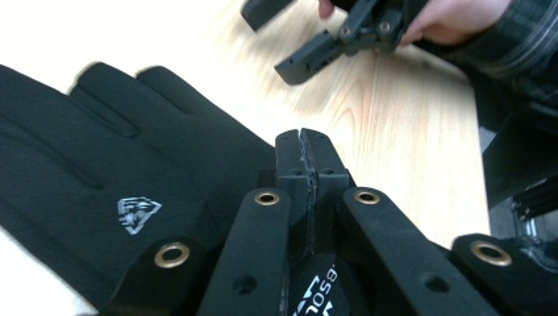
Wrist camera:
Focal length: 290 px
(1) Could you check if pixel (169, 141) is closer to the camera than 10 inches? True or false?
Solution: true
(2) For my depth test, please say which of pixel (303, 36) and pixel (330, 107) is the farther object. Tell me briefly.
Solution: Checking pixel (303, 36) against pixel (330, 107), the farther from the camera turns out to be pixel (303, 36).
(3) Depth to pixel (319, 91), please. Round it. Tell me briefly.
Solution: The estimated depth of pixel (319, 91) from the camera is 9 inches.
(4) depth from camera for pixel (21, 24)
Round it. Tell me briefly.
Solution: The distance from the camera to pixel (21, 24) is 7 inches.
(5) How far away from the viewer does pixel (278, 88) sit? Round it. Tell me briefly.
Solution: The z-distance from the camera to pixel (278, 88) is 8 inches.
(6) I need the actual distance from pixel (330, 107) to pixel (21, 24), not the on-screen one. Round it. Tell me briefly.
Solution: The distance of pixel (330, 107) from pixel (21, 24) is about 8 inches.
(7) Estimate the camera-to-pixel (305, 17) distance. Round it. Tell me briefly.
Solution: The range from the camera to pixel (305, 17) is 11 inches.
